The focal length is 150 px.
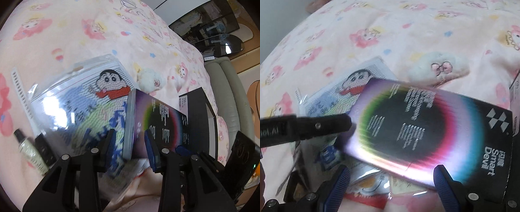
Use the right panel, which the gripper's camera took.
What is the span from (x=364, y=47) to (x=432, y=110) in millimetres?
248

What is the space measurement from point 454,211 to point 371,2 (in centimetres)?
56.2

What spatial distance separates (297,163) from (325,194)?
0.149 m

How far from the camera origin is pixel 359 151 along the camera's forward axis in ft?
0.463

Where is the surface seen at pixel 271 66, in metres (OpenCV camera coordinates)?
(-0.445, -0.171, 0.417)

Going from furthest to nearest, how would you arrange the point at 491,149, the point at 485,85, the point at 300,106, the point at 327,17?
the point at 327,17
the point at 300,106
the point at 485,85
the point at 491,149

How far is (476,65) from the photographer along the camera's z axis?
8.22 inches

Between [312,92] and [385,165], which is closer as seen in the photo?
[385,165]

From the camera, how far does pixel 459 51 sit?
0.768 ft

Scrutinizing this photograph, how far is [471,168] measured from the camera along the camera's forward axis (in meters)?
0.106

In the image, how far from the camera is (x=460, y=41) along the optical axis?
9.61 inches

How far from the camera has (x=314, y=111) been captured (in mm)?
221

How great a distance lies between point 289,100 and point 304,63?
0.104 meters

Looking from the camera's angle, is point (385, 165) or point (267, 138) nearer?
point (267, 138)

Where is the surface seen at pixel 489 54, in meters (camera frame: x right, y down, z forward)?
(0.163, -0.092, 0.196)

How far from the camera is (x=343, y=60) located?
301 millimetres

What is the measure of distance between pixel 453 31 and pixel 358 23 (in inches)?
9.77

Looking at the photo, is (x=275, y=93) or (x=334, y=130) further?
(x=275, y=93)

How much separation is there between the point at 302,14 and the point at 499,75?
87.01 inches

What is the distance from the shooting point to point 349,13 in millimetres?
374

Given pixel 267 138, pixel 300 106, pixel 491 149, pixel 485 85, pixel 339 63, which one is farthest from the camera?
pixel 339 63

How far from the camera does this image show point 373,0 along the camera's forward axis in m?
0.430

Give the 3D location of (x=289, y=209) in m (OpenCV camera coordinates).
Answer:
(-0.059, 0.057, 0.054)
